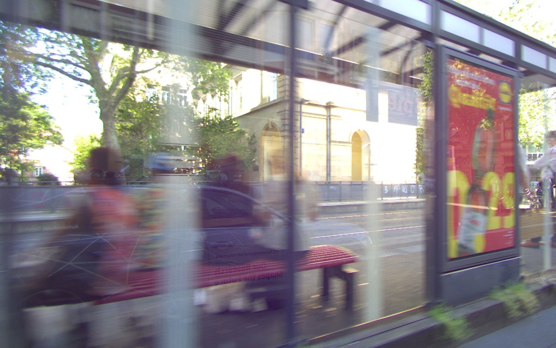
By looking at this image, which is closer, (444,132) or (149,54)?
(149,54)

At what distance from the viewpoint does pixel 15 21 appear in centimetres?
140

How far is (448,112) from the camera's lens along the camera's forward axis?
2.77m

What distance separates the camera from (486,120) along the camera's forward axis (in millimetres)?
3082

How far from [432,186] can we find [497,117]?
3.98 feet

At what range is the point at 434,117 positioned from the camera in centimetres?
269

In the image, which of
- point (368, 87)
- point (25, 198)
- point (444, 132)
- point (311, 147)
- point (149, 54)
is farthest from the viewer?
point (311, 147)

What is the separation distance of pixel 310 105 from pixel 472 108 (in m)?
19.6

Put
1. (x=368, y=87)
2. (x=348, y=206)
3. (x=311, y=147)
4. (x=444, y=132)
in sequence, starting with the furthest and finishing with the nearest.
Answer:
1. (x=311, y=147)
2. (x=348, y=206)
3. (x=444, y=132)
4. (x=368, y=87)

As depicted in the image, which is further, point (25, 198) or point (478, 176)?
point (25, 198)

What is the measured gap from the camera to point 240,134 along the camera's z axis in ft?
81.9

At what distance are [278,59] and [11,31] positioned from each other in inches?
50.4

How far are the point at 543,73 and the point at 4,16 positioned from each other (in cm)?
499

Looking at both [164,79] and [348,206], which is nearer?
[164,79]

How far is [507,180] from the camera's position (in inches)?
127

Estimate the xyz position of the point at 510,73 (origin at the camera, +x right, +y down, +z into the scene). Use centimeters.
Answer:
(242, -101, 329)

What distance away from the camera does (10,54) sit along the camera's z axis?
1.44 metres

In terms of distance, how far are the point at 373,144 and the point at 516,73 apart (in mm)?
2153

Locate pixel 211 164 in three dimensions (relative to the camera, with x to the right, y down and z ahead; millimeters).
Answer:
(-463, -63, 2312)

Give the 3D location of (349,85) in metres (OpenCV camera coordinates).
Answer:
(0.95, -1.13, 4.26)

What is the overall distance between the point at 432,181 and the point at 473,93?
3.23ft

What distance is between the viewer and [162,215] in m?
9.82

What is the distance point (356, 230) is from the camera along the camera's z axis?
8.47 meters
